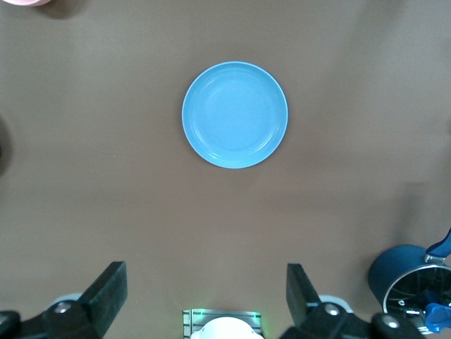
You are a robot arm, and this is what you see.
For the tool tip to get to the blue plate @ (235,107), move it 1 in right, 5 in up and 15 in forward.
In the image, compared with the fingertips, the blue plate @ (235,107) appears higher.
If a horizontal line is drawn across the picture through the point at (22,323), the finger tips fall above it.
